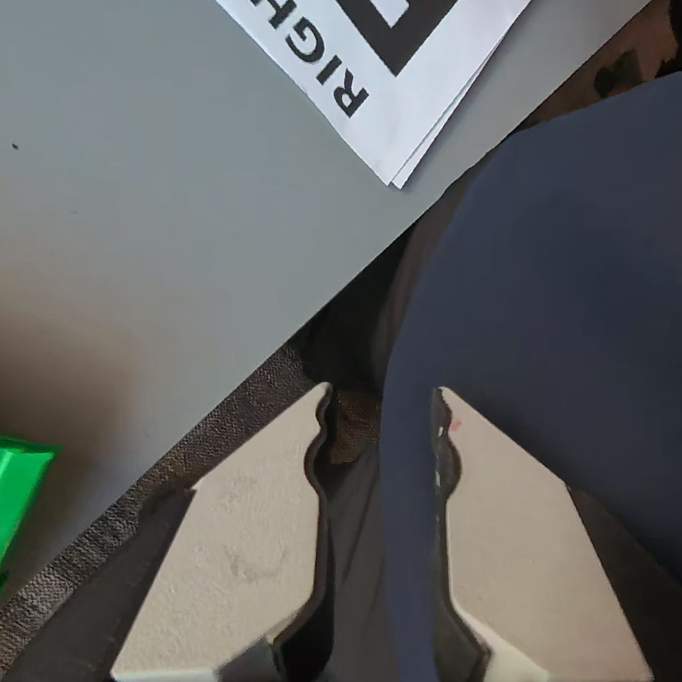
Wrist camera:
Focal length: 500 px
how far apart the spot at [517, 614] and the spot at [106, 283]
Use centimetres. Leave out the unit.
25.2
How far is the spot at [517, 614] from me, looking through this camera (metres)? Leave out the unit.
0.062
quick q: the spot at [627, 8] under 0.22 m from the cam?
No.
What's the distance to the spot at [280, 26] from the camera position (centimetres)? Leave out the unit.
30.4
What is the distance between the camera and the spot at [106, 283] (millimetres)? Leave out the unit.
265
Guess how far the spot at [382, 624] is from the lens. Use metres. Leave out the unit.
0.199
